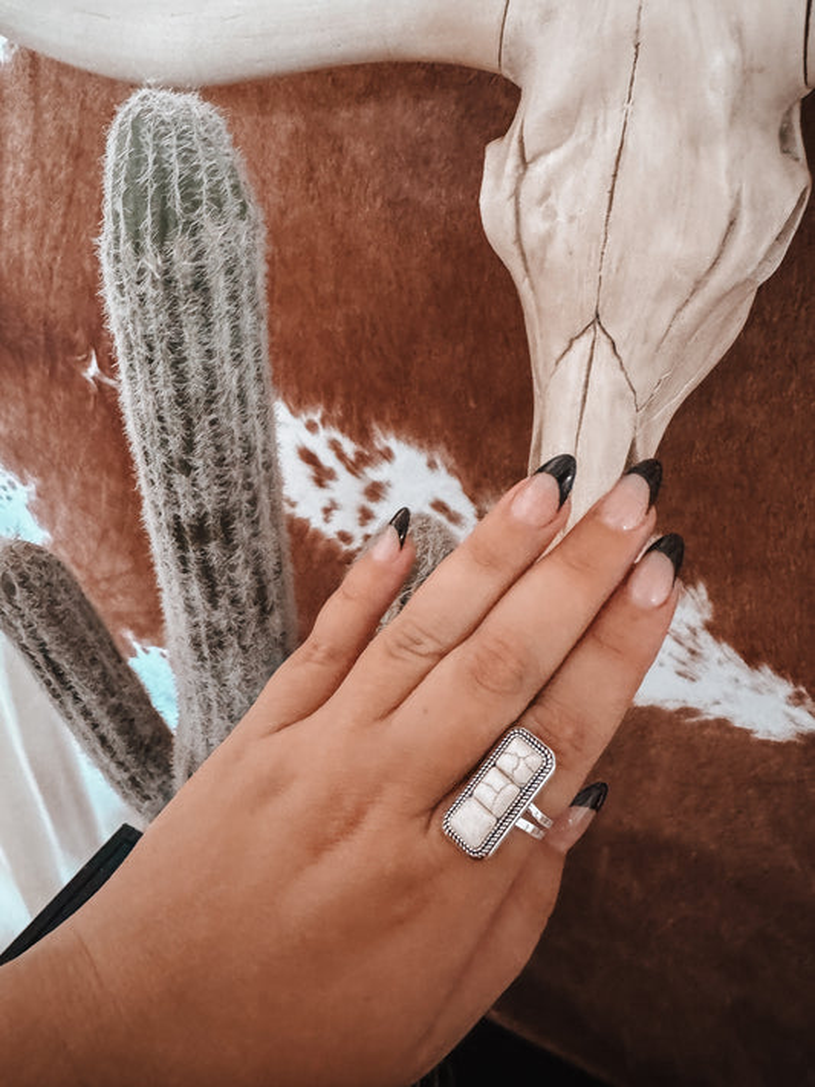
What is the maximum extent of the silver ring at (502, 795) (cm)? 3.6 cm.
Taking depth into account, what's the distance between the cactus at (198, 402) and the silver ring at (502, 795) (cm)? 17.6 cm.
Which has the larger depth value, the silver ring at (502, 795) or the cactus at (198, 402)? The cactus.
